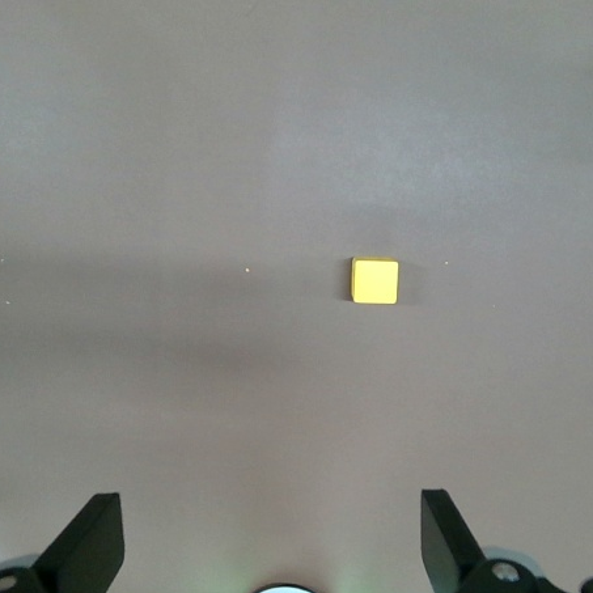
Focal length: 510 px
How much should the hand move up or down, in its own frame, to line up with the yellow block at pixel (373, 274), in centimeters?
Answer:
up: 6 centimeters
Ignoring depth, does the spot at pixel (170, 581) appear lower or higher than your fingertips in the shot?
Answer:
lower
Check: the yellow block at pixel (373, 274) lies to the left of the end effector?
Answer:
no
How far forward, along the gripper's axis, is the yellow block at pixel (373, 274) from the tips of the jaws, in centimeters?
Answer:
42 centimeters
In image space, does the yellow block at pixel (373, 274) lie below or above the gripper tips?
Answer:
above
